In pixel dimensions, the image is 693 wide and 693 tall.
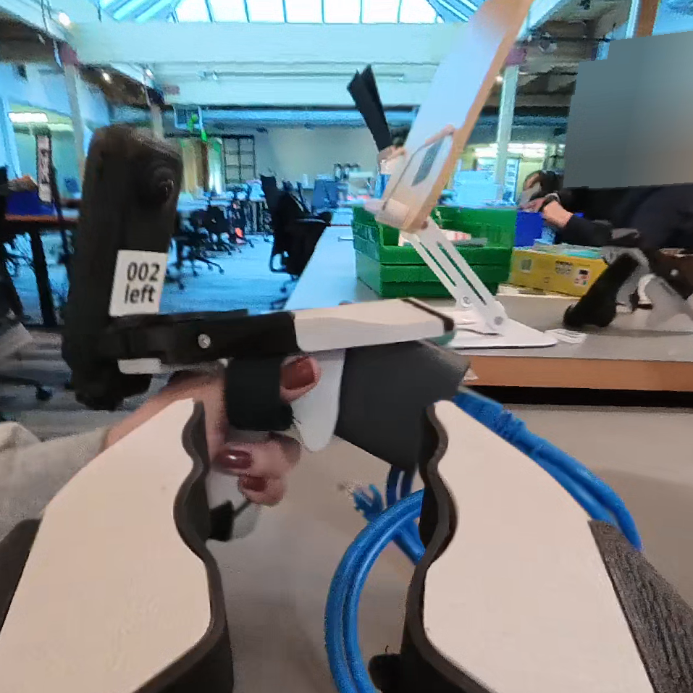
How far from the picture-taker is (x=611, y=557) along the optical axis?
8.3cm

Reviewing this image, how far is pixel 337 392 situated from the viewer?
23.8 centimetres

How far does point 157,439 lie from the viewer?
0.11 m

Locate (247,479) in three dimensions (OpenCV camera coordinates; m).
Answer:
(-0.048, 0.066, 0.264)

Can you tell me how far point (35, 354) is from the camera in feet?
11.14

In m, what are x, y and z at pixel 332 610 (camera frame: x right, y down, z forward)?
(-0.006, 0.100, 0.200)

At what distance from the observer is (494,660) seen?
0.07 meters

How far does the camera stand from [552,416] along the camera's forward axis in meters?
0.57

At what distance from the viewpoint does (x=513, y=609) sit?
7.3cm

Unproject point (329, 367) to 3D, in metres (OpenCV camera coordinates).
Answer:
(-0.008, 0.012, 0.235)

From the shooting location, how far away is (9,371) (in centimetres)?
304.4

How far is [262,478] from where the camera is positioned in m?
0.26
